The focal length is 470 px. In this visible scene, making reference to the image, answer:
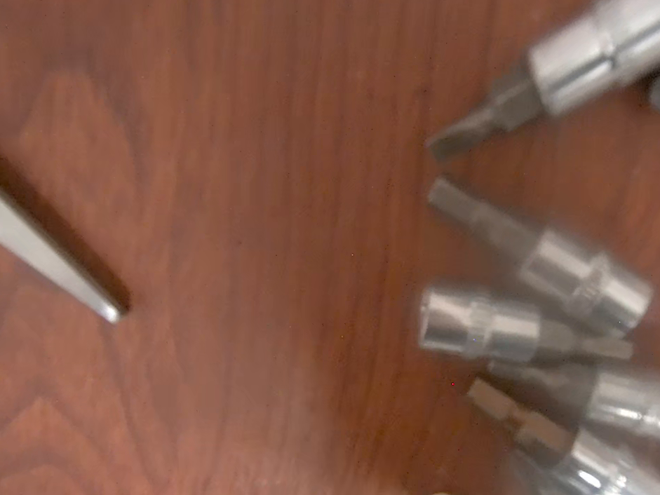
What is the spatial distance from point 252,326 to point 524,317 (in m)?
0.047

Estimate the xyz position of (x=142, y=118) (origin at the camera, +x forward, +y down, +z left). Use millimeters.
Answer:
(83, -17, 27)

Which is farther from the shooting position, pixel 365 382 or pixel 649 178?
pixel 365 382

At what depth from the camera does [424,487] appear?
88 millimetres

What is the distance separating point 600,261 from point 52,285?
0.092 m

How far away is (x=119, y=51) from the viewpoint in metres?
0.081

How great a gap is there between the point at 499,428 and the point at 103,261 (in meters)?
0.074

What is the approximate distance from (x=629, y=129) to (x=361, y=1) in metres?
0.041

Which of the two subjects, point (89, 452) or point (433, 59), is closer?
point (433, 59)

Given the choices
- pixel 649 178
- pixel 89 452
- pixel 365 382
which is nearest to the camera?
pixel 649 178

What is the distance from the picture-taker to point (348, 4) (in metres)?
0.071

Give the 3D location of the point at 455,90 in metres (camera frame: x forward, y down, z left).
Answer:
(0.069, -0.021, -0.019)

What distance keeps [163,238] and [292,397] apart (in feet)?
0.110

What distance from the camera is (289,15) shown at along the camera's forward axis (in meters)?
0.073

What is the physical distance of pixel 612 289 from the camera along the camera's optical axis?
0.209 ft

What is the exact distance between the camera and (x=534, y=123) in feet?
0.221

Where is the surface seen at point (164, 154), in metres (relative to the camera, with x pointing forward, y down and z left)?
(0.083, -0.013, 0.024)

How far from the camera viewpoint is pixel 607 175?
0.066 meters

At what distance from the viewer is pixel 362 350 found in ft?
0.273

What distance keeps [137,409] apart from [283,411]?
2.9cm

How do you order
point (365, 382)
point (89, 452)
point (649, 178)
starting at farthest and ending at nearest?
point (89, 452), point (365, 382), point (649, 178)

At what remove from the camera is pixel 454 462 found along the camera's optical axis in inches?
3.34
